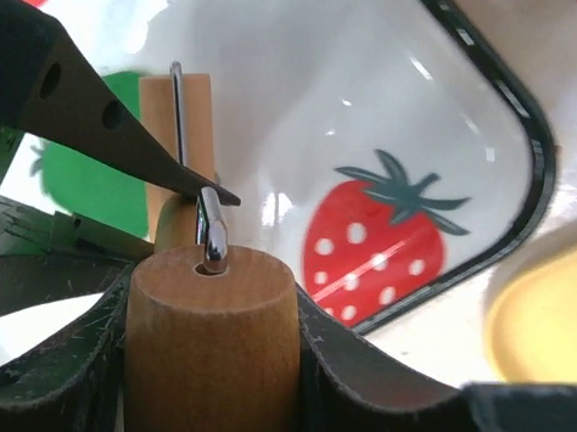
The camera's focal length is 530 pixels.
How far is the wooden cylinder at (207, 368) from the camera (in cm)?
7.9
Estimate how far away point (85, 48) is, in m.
0.272
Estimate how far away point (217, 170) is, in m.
0.259
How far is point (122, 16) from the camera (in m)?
0.258
